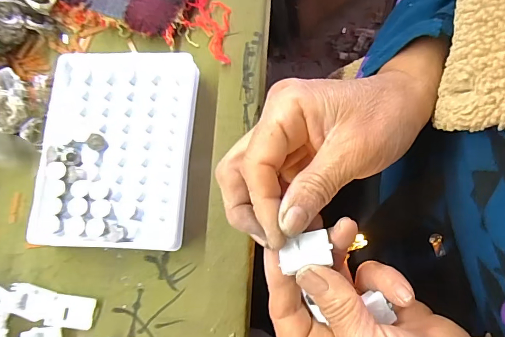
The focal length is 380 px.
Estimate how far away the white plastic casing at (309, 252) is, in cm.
19.6
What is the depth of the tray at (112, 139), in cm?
25.1
